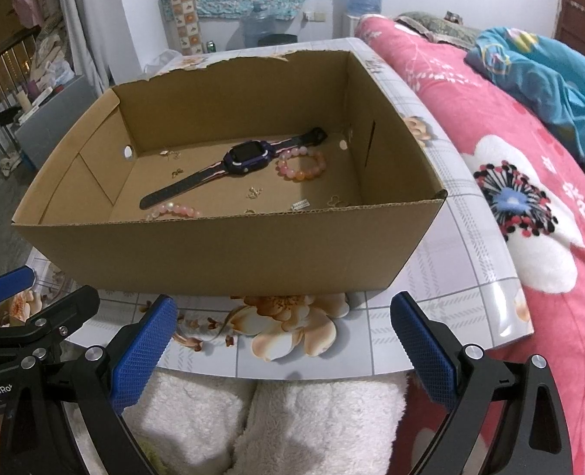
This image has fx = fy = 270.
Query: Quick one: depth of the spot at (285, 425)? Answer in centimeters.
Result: Approximately 16.7 cm
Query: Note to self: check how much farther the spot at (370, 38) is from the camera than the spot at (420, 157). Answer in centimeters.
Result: Approximately 46.1 cm
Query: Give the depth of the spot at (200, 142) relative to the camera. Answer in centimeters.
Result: Approximately 32.1 cm
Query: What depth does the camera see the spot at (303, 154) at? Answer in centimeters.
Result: Approximately 29.3 cm
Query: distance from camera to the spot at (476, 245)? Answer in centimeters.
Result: Approximately 20.0 cm
